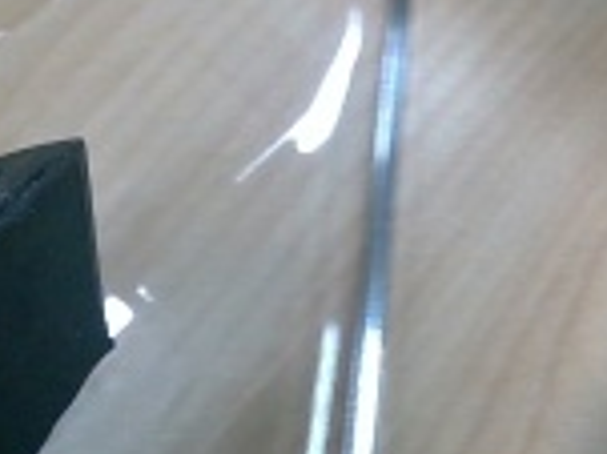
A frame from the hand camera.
> At what distance from the camera does pixel (178, 347) appear?
(A) 61 millimetres (B) 131 millimetres
B
> How far is pixel (271, 78) from me, looking through this camera?
(A) 245 millimetres (B) 406 millimetres (C) 90 millimetres (D) 148 millimetres
D
> Find the real distance, not the image one, between pixel (271, 78) and pixel (319, 38). No need to be exact.
11 millimetres.
> What is the depth value of pixel (10, 407)?
(A) 78 millimetres (B) 54 millimetres
A
> Camera-to-pixel (568, 439) range?
(A) 118 millimetres (B) 72 millimetres (C) 194 millimetres
A
> What's the camera depth reading for pixel (363, 206)?
(A) 92 millimetres (B) 136 millimetres
B
> distance pixel (178, 347) and pixel (363, 206)
(A) 16 millimetres (B) 34 millimetres
B
